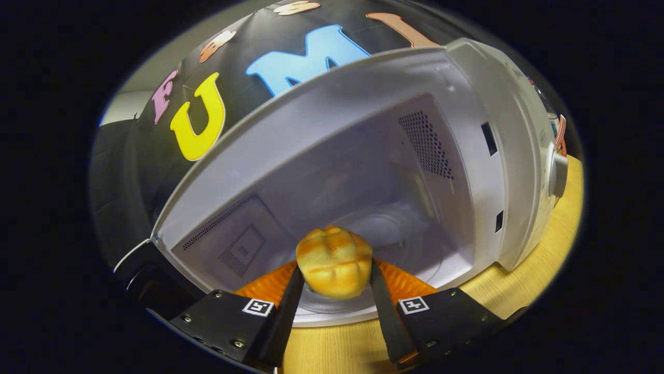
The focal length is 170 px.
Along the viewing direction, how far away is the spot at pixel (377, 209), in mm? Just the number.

317

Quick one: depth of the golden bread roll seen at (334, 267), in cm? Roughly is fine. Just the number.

11

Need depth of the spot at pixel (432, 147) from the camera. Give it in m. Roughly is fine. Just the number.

0.11

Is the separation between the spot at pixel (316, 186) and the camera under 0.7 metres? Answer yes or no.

Yes

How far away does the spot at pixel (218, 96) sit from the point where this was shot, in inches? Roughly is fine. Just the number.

13

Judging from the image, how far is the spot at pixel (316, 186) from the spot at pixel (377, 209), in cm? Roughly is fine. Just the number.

13

